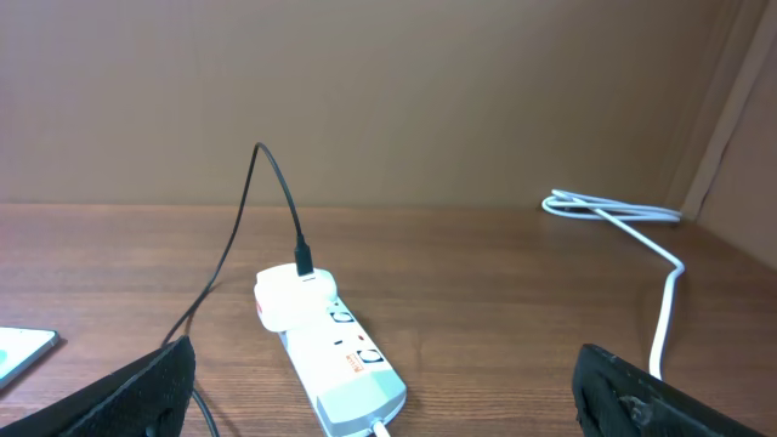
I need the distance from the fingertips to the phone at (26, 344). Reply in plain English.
Roughly 0.402 m.
